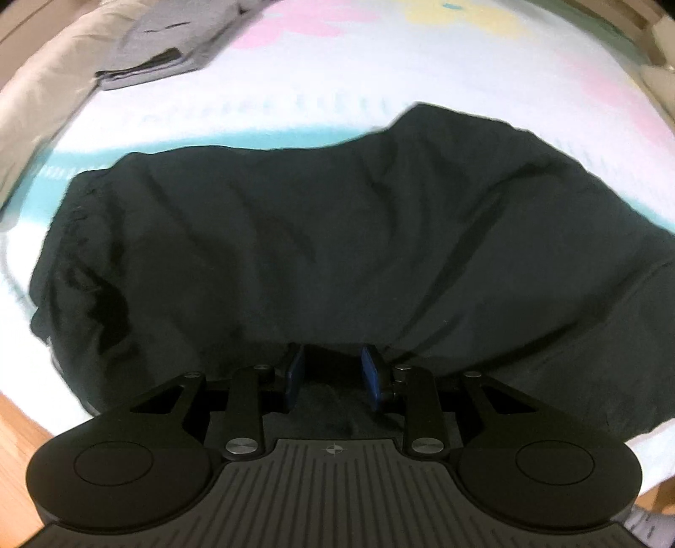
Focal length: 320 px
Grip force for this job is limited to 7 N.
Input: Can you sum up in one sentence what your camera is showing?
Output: A large black piece of fabric is spread over a pale, flower-patterned surface, with a folded grey cloth behind it and my gripper in front.
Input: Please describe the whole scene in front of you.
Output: My black gripper is at the bottom of the view, close to a wrinkled black cloth that stretches across most of the picture. The cloth lies on a white covering with a turquoise band and pink and yellow flowers. A folded grey cloth sits at the upper left, and a wooden surface shows at the lower left.
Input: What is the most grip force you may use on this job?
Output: 7 N
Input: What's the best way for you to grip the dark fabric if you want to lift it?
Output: Pinch an edge or fold gently.
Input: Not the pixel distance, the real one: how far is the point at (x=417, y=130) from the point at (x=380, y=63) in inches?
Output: 7.1 inches.
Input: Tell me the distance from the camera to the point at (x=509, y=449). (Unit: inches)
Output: 2.2 inches.
